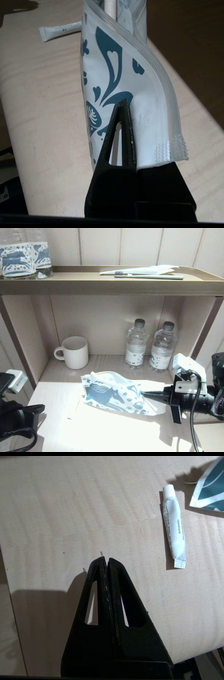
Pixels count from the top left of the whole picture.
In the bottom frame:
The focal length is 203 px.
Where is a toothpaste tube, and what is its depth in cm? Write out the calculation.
Position in the image: (174, 529)
Edge pixels: (167, 485), (180, 568)
Apparent size = √((180 − 167)² + (568 − 485)²) = 84 px
Real size ≈ 7.5 cm
Distance from the camera = focal length × real size ÷ apparent size = 203 × 7.5 ÷ 84 = 18.1 cm
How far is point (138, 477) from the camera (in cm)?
18.3
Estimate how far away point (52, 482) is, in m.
0.171
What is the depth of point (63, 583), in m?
0.158
